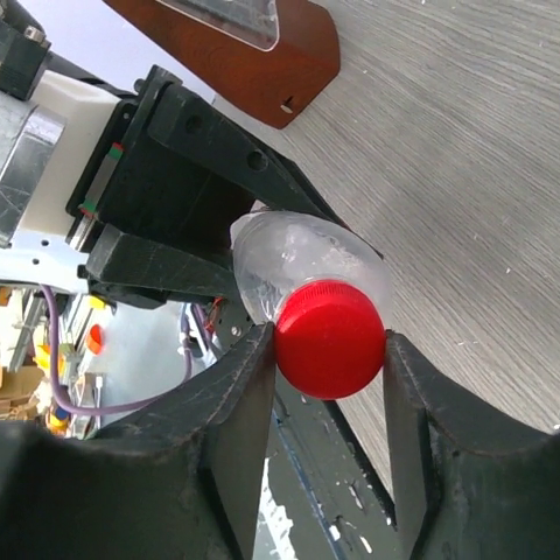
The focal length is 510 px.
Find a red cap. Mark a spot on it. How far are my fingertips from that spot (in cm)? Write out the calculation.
Where the fingertips would meet: at (327, 338), depth ≈ 14.9 cm
Red cap: at (329, 323), depth ≈ 13.3 cm
Forward = object depth - fingertip depth = 13.3 - 14.9 = -1.6 cm
Right of the fingertips ≈ 0.1 cm
Down from the fingertips ≈ -0.6 cm
Straight-line distance = √(forward² + right² + down²) = √((-1.6)² + 0.1² + (-0.6)²) = 1.7 cm
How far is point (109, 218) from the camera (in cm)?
19.4
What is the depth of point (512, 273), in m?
0.309
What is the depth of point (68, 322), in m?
1.068
